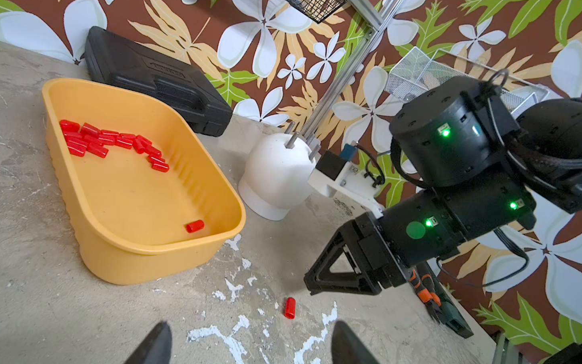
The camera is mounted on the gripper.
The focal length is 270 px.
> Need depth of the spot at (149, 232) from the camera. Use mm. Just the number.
273
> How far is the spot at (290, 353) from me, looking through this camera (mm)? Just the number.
282
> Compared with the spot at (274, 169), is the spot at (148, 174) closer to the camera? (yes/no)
Yes.
